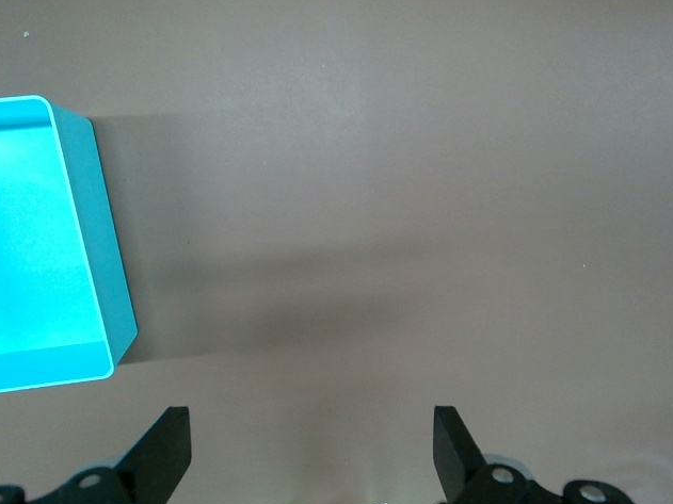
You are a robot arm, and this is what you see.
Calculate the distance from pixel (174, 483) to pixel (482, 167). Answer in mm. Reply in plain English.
Pixel (482, 167) lies at a distance from pixel (174, 483) of about 539 mm.
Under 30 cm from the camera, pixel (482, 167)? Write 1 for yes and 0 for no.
0
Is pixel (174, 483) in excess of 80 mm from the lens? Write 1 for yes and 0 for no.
1
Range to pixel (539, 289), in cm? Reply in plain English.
Seen from the camera, pixel (539, 289) lies at a depth of 61.7 cm.
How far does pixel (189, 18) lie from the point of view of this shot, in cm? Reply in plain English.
Along the camera's viewing axis, pixel (189, 18) is 50.1 cm out.
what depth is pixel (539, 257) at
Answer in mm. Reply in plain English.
The z-distance from the camera to pixel (539, 257) is 605 mm.
